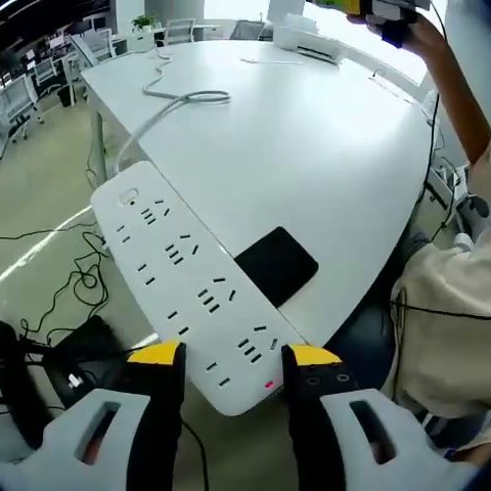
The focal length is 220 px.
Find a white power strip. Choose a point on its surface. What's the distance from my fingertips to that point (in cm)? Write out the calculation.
Where the fingertips would meet: pixel (226, 328), depth ≈ 12.4 cm
White power strip: pixel (193, 294), depth ≈ 13.6 cm
Ahead = object depth - fingertip depth = 13.6 - 12.4 = 1.2 cm
Right of the fingertips ≈ -2.1 cm
Down from the fingertips ≈ -1.9 cm
Distance = sqrt(ahead^2 + right^2 + down^2) = sqrt(1.2^2 + (-2.1)^2 + (-1.9)^2) = 3.1 cm
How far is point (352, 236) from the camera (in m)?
0.184
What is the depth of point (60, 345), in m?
0.639
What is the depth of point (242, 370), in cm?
11.5
